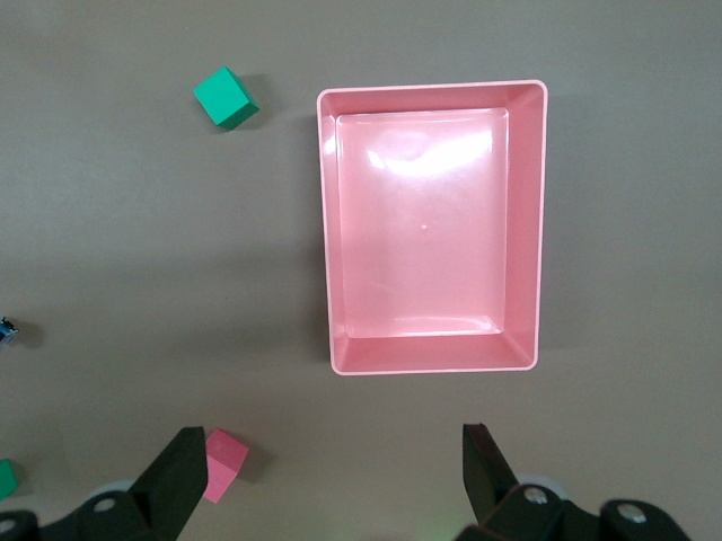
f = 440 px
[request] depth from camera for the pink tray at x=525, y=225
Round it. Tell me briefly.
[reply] 51 centimetres from the camera.
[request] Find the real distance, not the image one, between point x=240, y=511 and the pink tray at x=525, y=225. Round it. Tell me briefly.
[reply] It comes to 59 centimetres.
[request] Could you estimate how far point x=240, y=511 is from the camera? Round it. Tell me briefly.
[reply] I'd say 67 centimetres.
